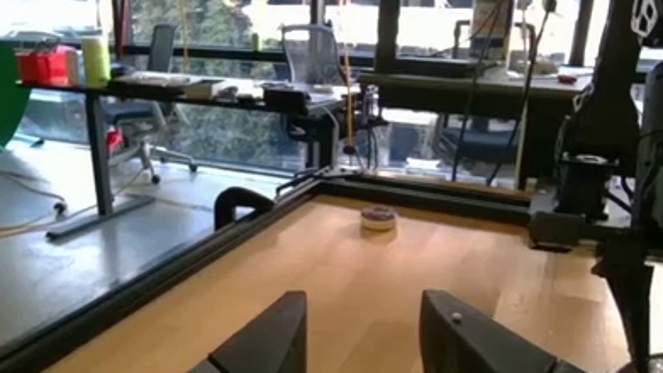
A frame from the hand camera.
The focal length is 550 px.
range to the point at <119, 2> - 3418 mm.
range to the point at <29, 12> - 3755 mm.
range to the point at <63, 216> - 2964 mm.
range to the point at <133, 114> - 3351 mm.
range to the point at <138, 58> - 3481 mm.
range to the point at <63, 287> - 2228 mm.
